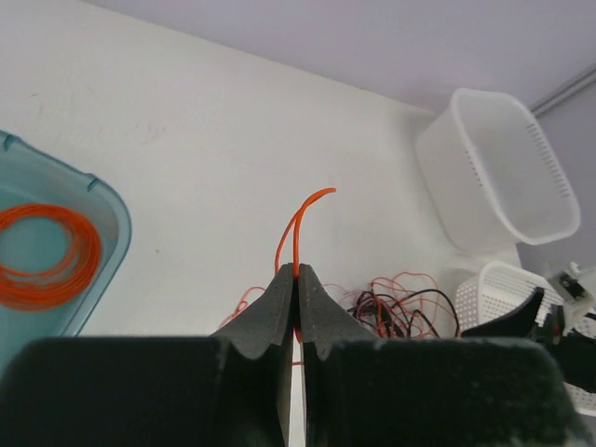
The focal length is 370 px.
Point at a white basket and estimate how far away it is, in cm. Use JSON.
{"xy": [533, 199], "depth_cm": 83.8}
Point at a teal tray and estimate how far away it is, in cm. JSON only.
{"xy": [32, 176], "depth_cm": 44.7}
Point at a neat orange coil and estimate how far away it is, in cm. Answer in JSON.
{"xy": [47, 289], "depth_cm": 43.8}
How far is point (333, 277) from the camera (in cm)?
62.5
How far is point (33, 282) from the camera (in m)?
0.437
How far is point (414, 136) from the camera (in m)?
0.856
